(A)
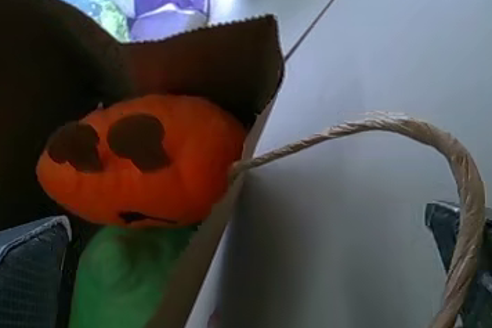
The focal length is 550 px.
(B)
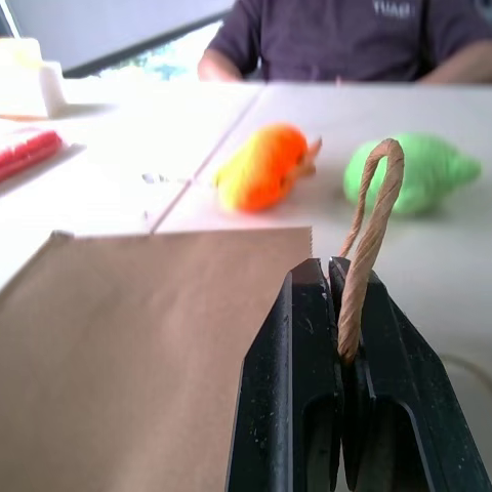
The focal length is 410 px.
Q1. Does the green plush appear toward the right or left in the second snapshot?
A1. right

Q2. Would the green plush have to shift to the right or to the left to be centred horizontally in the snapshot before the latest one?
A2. right

